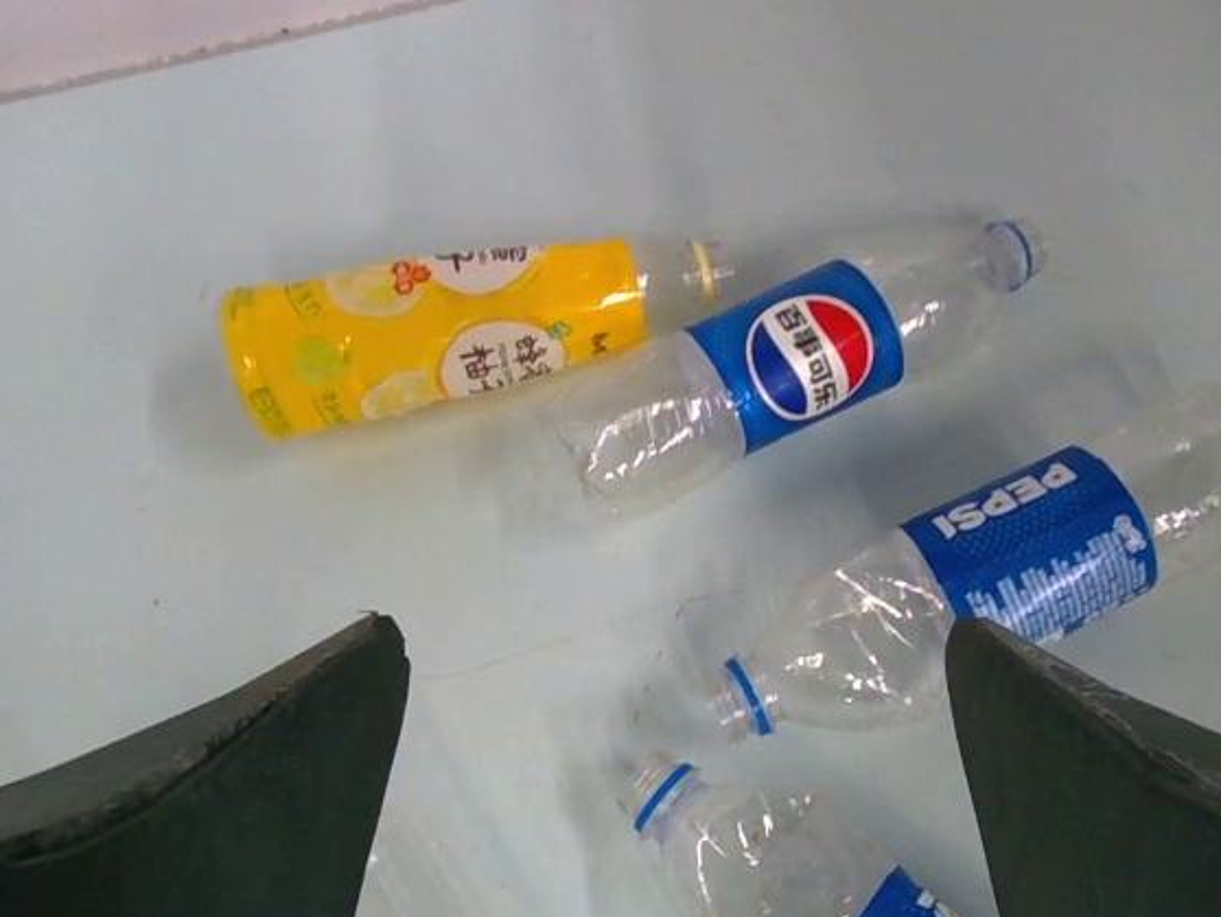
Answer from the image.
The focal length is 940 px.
How far should the jaws open to grab the yellowish apple-juice label, in cm?
=> 5.8
Where along the depth axis is the yellowish apple-juice label, counting from the camera, in cm?
=> 37.6
